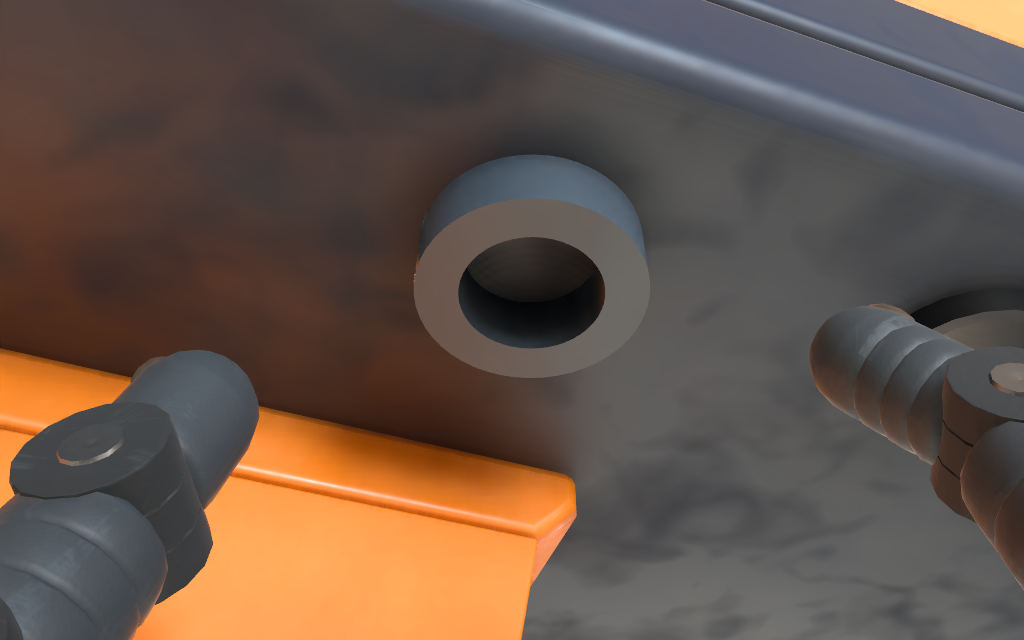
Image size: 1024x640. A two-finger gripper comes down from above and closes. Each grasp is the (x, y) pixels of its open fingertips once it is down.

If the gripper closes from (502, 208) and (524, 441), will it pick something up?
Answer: No

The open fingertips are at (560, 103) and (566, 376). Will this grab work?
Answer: Yes

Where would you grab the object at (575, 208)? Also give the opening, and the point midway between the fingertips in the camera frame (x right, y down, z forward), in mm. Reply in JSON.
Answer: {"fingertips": [[369, 260], [693, 255]], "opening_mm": 69, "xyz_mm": [4, -13, 196]}

